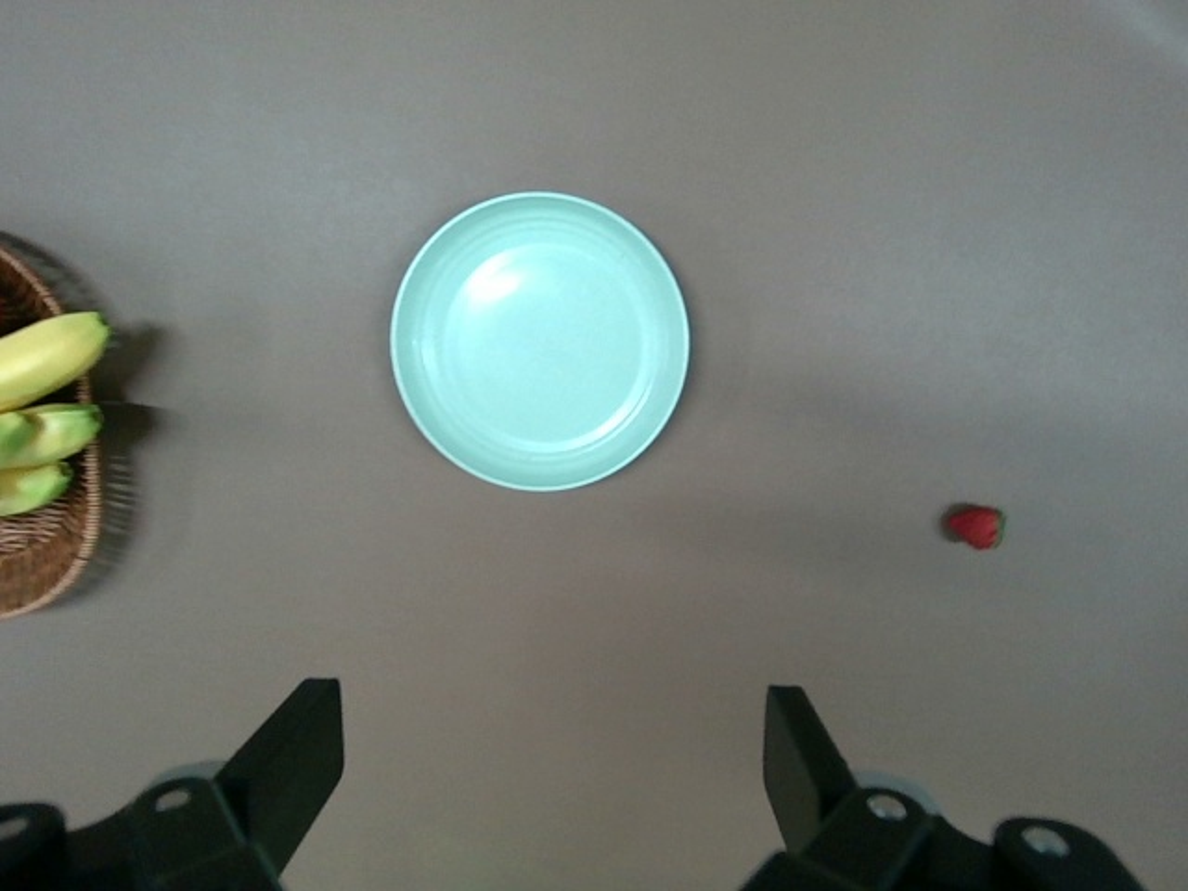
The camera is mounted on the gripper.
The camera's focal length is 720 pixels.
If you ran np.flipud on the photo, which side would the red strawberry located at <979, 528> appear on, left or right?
right
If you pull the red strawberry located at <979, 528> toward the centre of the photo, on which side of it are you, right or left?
left
